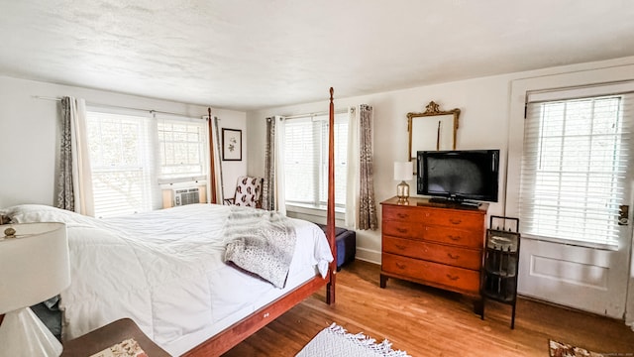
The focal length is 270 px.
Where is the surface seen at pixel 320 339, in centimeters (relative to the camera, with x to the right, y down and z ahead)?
(3, 130, 221)

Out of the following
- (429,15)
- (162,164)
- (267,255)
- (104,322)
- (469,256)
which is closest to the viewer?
(104,322)

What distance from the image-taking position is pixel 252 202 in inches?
190

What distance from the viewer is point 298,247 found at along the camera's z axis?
2.37 m

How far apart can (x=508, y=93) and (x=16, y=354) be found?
381 cm

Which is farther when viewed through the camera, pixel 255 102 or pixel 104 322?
pixel 255 102

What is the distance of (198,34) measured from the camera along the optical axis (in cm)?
181

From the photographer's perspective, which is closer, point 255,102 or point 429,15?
point 429,15

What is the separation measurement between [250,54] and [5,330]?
2037 millimetres

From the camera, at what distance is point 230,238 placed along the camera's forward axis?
2137 millimetres

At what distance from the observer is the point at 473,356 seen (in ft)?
6.64

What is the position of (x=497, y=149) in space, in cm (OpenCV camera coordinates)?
(191, -31, 287)

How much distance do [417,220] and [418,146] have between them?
100 centimetres

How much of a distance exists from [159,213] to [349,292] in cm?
228

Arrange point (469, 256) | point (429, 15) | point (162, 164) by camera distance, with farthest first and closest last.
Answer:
1. point (162, 164)
2. point (469, 256)
3. point (429, 15)

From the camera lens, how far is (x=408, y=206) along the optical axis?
9.48 ft

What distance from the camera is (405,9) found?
5.00ft

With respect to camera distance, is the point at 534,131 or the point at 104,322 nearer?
the point at 104,322

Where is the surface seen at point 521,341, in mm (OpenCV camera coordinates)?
(1648, 1313, 2191)

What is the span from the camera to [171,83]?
305 centimetres

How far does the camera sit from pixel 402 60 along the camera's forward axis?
2391 millimetres

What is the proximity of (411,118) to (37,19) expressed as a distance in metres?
3.34

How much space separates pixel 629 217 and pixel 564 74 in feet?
4.59
